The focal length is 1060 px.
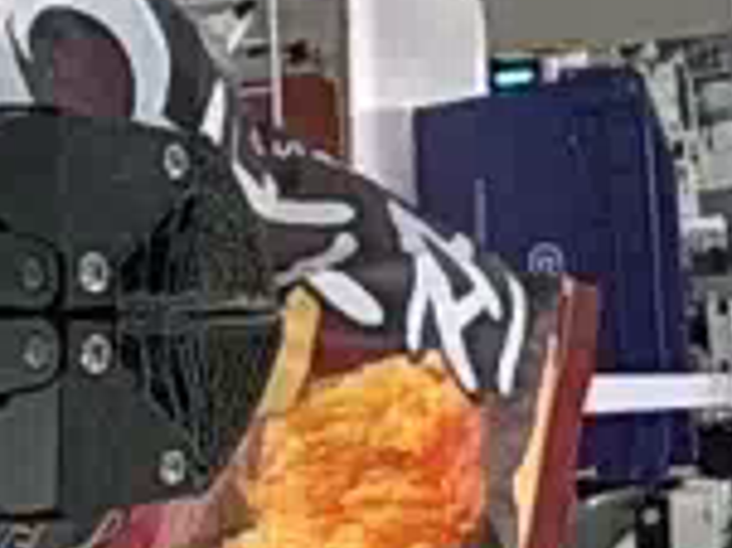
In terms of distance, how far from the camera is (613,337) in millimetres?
1308

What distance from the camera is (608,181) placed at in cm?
134.7

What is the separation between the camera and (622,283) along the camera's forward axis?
1314 mm

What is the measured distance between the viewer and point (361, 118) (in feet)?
4.527

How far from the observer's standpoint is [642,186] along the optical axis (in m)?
1.322

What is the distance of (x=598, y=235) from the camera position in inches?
52.79
